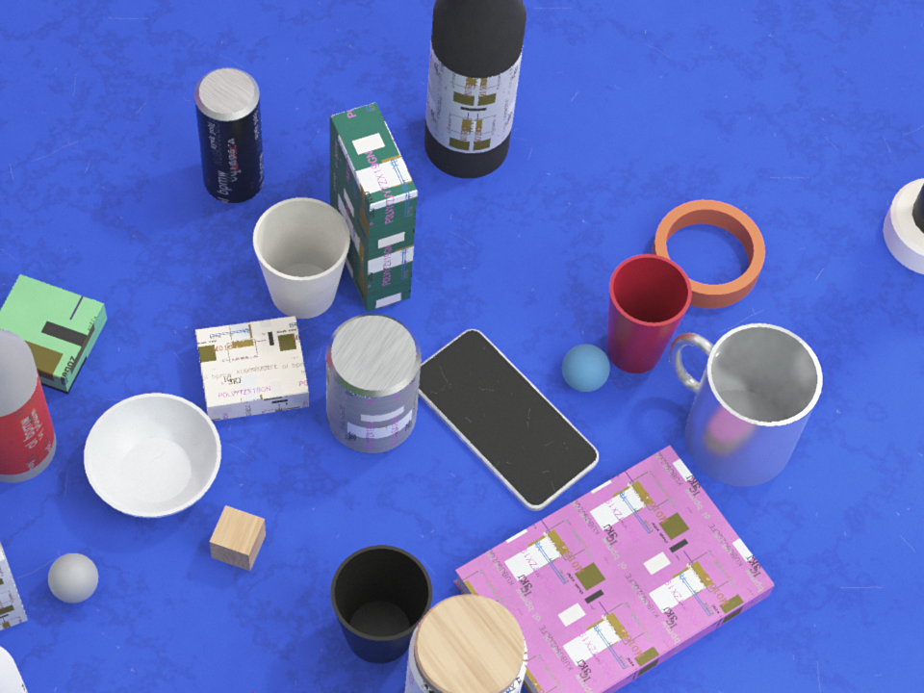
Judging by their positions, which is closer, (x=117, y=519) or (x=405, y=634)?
(x=405, y=634)

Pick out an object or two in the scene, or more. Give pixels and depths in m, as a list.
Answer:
- phone (504,420): 1.648 m
- mug (754,389): 1.673 m

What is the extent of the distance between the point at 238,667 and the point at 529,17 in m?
0.68

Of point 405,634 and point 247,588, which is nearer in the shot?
point 405,634

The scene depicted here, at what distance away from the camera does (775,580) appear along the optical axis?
1.60m

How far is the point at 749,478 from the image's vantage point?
162.8cm

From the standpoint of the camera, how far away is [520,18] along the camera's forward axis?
63.40 inches

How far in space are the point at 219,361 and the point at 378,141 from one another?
226mm

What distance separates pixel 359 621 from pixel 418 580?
0.249 ft

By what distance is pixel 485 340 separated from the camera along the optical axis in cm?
168.3

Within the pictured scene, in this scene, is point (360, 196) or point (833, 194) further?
point (833, 194)

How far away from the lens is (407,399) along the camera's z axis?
1.57 m

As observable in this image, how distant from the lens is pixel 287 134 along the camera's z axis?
1780 mm

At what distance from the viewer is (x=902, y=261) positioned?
5.721ft

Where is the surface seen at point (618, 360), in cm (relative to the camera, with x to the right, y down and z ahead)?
(13.1, 1.2, 167.4)

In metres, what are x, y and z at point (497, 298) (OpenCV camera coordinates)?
(0.030, -0.041, 1.712)

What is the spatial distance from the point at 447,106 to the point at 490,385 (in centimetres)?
23.8

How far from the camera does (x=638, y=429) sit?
5.447ft
